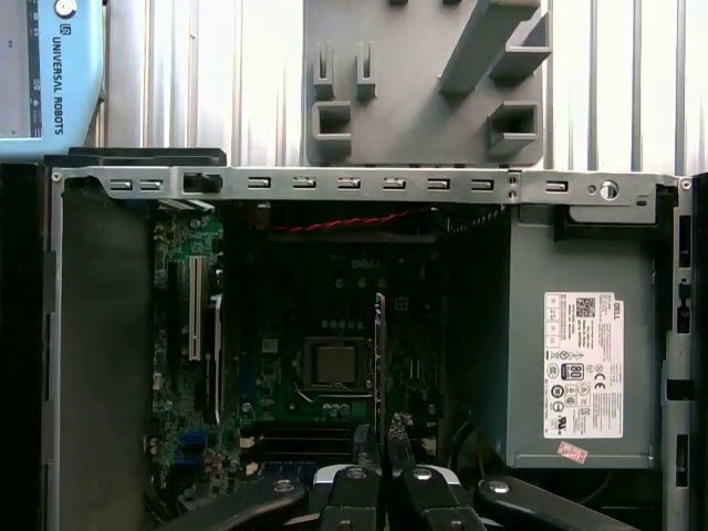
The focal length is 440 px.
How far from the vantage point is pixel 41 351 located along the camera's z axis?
8.56 inches

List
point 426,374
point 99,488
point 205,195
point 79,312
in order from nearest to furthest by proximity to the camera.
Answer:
1. point 205,195
2. point 79,312
3. point 99,488
4. point 426,374

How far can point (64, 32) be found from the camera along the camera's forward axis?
0.351 meters

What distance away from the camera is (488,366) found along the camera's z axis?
0.265m

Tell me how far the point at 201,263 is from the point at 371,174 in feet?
0.652

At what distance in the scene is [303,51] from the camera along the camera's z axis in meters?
0.384

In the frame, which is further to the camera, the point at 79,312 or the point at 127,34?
the point at 127,34

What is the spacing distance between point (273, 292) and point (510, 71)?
0.904 feet

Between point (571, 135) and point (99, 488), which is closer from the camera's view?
point (99, 488)

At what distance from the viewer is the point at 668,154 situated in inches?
15.22

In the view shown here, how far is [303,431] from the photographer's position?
0.366 m

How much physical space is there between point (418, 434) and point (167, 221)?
277 mm

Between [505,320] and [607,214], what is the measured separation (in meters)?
0.074

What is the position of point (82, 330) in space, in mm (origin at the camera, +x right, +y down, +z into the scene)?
(-175, 38, 281)

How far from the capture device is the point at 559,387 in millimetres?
230

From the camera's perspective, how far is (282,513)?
3.81 inches

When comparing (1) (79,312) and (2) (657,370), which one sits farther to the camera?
(1) (79,312)

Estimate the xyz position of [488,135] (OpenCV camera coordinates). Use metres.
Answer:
(0.118, -0.118, 0.378)

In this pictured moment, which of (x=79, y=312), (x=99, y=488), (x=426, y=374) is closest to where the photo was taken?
(x=79, y=312)

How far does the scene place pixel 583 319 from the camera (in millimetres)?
230

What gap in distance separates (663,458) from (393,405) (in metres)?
0.193

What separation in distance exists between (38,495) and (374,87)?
35.0 cm

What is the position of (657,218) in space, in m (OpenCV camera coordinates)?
(0.155, -0.027, 0.220)
